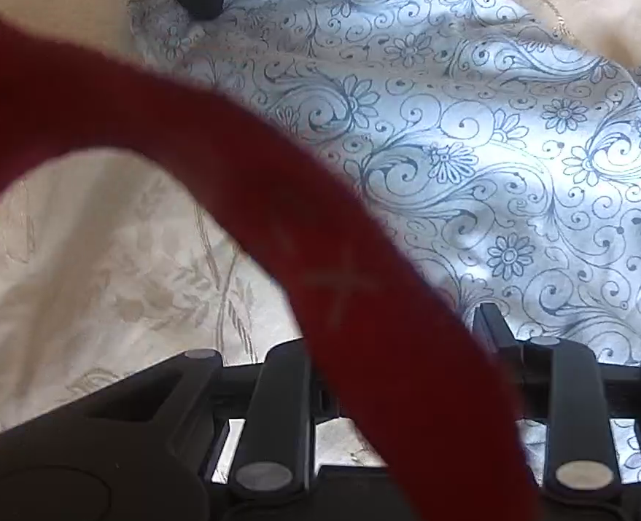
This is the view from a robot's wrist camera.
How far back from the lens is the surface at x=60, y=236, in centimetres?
22.3 centimetres
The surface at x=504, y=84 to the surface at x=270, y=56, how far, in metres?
0.103 metres
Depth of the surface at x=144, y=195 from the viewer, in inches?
8.7 inches
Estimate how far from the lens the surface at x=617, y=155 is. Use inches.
7.5 inches
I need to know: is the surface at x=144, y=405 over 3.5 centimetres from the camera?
Yep
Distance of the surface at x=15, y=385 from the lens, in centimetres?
20.4 centimetres
